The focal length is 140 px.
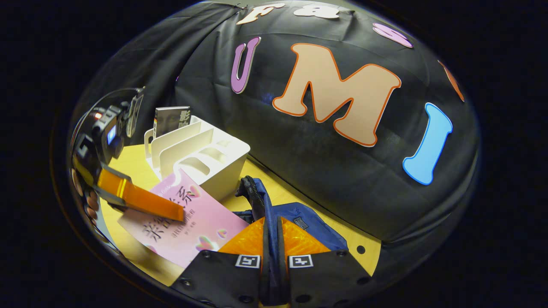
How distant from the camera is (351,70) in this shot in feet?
0.83

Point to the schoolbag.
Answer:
[308, 218]

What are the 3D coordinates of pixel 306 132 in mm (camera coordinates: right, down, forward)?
(103, -91, 422)

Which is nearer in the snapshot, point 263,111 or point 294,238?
point 294,238

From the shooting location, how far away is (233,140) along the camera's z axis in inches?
16.65

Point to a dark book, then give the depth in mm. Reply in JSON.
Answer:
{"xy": [171, 119], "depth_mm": 369}

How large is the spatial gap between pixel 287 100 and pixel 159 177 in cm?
50.9

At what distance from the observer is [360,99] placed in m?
0.28

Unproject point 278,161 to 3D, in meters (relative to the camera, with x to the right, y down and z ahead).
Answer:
(0.018, 0.015, 0.549)

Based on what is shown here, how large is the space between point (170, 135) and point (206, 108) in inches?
19.69

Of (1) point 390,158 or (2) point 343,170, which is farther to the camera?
(2) point 343,170

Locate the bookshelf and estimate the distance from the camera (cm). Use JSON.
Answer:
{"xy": [201, 149], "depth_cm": 33.7}

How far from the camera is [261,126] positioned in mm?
527

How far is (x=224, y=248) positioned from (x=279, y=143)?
45.8cm

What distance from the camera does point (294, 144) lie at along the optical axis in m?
0.47

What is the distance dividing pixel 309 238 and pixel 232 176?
0.33 meters

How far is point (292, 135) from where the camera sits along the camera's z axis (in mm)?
460

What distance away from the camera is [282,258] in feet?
0.21

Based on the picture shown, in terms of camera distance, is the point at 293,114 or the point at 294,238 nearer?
the point at 294,238

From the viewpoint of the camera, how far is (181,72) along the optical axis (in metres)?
0.60
